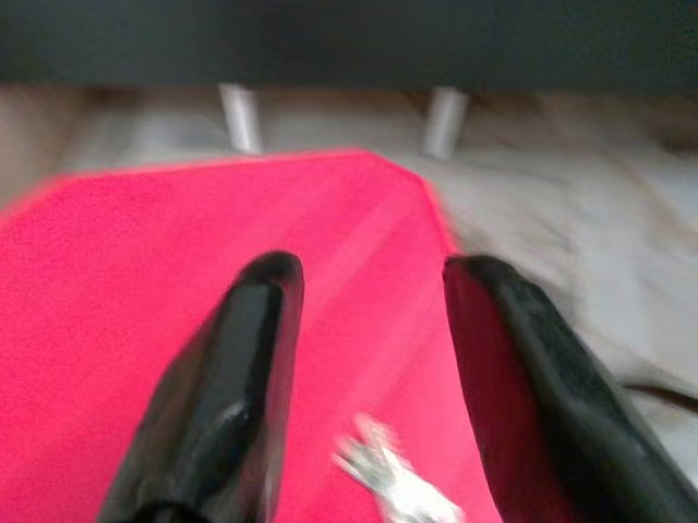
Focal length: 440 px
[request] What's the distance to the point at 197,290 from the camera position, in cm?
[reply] ~21.0 centimetres.
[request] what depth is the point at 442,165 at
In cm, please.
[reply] ~93.5 centimetres.
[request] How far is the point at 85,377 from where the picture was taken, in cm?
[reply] ~18.4 centimetres.
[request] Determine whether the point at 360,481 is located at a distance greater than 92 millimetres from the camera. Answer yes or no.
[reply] Yes.
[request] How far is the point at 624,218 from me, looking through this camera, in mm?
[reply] ~864 millimetres.
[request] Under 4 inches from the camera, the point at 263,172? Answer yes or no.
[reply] No.
